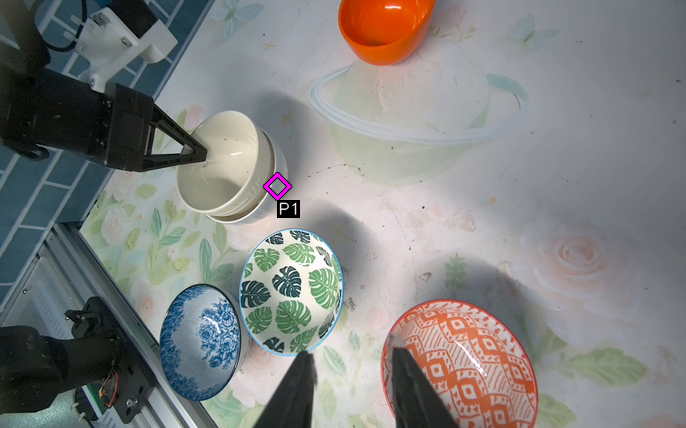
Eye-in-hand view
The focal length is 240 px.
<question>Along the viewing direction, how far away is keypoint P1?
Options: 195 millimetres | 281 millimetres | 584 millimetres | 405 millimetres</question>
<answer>281 millimetres</answer>
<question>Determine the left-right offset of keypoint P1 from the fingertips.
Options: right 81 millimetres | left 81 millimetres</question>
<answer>left 81 millimetres</answer>
